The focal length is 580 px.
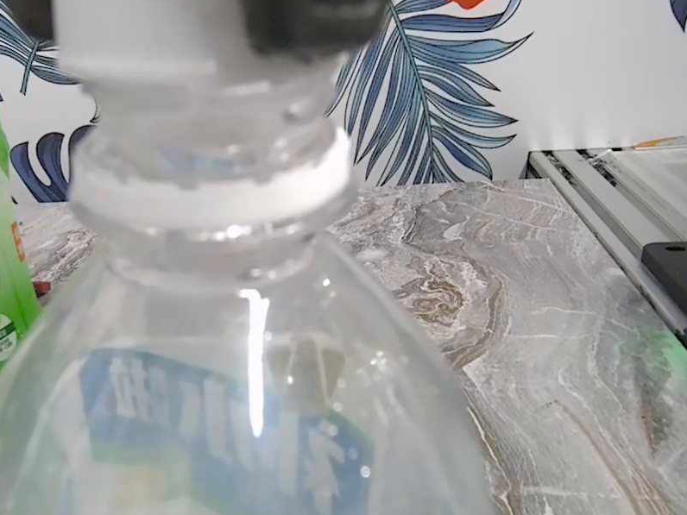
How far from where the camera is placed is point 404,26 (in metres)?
0.569

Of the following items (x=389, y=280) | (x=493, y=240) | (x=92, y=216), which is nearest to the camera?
(x=92, y=216)

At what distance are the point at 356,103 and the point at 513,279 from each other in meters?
0.264

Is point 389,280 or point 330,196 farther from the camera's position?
point 389,280

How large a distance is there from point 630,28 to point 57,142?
0.588 metres

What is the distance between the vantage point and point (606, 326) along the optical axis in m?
0.368

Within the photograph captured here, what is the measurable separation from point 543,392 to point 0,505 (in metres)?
0.291

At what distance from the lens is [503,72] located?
1.934 ft

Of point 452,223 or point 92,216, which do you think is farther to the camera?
point 452,223

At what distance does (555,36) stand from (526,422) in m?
0.397

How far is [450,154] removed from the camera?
62.4cm

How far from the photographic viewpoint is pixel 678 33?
58.0 centimetres

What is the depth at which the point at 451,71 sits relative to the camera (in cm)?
58.8

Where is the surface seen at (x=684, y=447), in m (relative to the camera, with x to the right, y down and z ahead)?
(0.144, 0.078, 0.288)

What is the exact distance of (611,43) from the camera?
0.582m

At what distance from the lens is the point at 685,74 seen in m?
0.595

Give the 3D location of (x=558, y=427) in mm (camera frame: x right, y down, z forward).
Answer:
(97, 74, 298)

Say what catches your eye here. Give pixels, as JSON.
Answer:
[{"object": "clear bottle", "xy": [225, 479]}]
